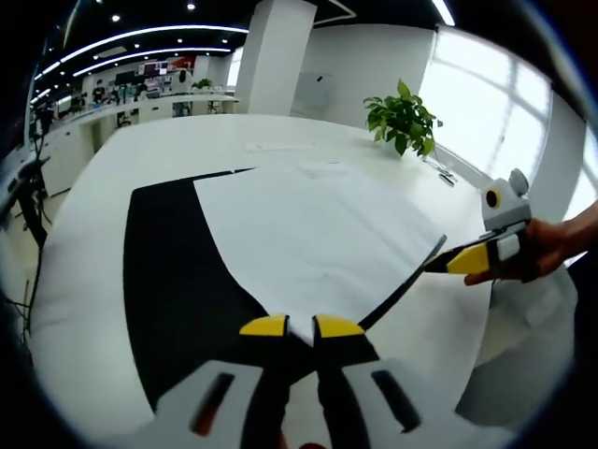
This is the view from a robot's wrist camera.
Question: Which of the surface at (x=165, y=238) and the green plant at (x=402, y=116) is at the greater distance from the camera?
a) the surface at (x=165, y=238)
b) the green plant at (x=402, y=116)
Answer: b

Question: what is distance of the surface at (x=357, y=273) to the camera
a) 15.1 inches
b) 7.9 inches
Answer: b

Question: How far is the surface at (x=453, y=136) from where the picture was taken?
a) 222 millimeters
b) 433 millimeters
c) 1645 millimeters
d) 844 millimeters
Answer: c

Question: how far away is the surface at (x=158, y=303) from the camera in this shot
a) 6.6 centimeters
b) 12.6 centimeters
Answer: b

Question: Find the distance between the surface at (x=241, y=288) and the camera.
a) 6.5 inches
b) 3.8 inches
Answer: a

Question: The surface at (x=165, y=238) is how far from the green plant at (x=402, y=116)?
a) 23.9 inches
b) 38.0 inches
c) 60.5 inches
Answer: b

